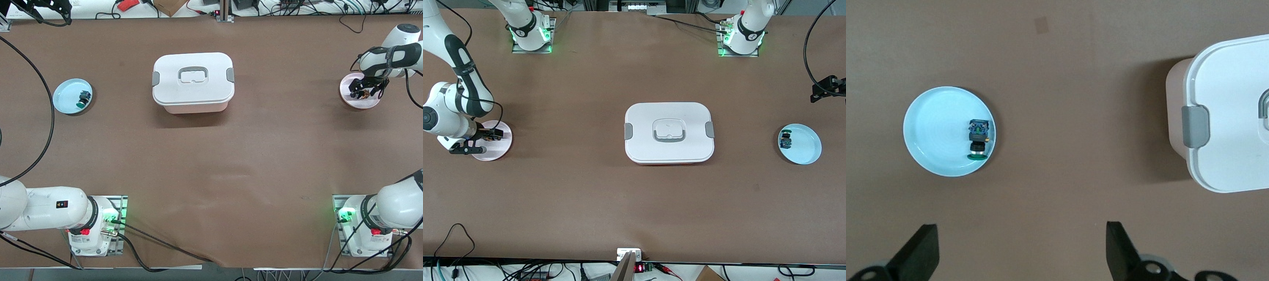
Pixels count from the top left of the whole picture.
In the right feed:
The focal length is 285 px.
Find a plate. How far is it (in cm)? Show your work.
Position in the image: (933, 132)
Opposite edges: (903, 131), (995, 131)
Size in the image = 995 − 903 = 92 px
Actual size ≈ 18.5 cm
Depth = focal length × actual size / size in the image = 285 × 18.5 / 92 = 57.3 cm
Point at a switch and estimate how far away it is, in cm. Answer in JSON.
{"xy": [979, 139], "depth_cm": 55.2}
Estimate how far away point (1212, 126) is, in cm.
42.3
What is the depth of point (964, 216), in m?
0.61
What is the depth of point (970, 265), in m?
0.64
